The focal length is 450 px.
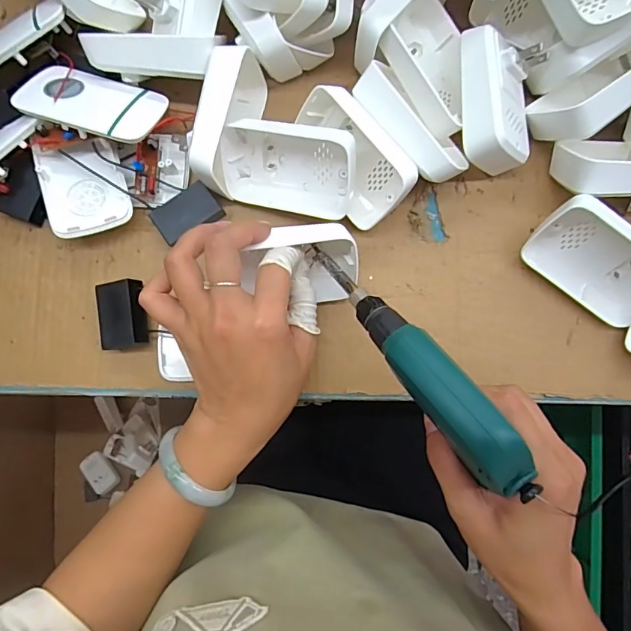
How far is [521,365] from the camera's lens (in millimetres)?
335

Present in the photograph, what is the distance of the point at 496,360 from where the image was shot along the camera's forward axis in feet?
1.101

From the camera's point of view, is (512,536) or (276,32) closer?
(512,536)

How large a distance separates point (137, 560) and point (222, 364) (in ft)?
0.472

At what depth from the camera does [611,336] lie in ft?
1.088

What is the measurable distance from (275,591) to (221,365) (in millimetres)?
126

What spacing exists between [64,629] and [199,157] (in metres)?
0.312

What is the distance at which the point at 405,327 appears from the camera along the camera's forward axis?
0.242m

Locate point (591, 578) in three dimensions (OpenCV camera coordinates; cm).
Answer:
(45.2, 43.0, 73.4)

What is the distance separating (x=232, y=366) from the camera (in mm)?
265

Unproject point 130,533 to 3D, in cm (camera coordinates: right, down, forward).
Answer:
(-12.0, 14.1, 29.0)

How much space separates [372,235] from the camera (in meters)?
0.346

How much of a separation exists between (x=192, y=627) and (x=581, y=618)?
9.27 inches

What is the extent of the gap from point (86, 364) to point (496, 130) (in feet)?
1.099

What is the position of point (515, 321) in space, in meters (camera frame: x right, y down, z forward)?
(0.151, 0.004, 0.338)

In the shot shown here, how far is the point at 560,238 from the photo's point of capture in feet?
1.082

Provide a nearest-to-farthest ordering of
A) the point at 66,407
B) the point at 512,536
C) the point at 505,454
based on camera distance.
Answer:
the point at 505,454
the point at 512,536
the point at 66,407

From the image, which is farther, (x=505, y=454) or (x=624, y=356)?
(x=624, y=356)

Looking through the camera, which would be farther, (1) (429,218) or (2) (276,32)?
(1) (429,218)

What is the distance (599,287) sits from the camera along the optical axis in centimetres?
33.6

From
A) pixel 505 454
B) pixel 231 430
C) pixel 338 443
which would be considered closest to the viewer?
pixel 505 454

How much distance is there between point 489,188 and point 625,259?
0.351ft

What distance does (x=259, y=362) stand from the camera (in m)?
0.261
